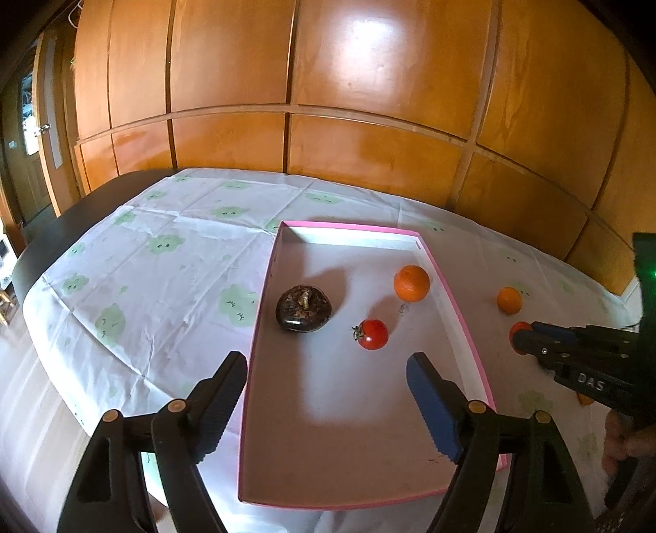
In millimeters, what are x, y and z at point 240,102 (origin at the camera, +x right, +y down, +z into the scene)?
(-196, -419, 437)

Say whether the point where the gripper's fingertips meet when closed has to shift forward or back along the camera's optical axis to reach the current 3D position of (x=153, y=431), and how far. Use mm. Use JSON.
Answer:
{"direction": "back", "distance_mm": 77}

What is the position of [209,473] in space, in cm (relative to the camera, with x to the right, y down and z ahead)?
(-8.2, 13.2, 12.7)

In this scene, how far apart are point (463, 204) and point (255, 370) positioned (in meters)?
0.513

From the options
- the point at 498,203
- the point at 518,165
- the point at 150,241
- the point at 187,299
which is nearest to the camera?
the point at 187,299

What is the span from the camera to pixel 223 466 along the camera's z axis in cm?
13.3

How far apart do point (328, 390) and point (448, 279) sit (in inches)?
8.82

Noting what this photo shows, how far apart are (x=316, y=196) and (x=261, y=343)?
12.49 inches

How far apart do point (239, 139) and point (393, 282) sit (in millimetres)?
507

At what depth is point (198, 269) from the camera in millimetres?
277

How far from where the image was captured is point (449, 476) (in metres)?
0.134

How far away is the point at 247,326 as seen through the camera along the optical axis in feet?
0.743

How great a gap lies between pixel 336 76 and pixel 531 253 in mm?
548

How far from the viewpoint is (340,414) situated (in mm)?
171

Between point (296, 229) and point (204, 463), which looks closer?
point (204, 463)

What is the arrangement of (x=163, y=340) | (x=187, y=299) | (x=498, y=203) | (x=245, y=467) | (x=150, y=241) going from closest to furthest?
(x=245, y=467) → (x=163, y=340) → (x=187, y=299) → (x=150, y=241) → (x=498, y=203)

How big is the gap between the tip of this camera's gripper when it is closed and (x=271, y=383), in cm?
8.0

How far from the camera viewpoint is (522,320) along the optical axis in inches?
10.67

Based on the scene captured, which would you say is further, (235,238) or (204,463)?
(235,238)

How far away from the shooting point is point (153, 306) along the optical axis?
0.746 ft

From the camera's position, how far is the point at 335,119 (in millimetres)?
429

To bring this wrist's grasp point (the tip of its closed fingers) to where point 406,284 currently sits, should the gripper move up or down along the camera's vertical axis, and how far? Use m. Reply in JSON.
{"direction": "up", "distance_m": 0.036}

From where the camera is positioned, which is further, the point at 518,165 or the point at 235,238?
the point at 518,165

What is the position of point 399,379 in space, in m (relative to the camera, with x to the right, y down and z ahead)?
(0.063, 0.079, 0.197)

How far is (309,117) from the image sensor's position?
17.16 inches

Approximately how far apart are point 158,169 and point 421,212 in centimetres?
71.4

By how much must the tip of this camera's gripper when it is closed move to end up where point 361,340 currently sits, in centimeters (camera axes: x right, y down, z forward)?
(2.9, 1.1, 7.4)
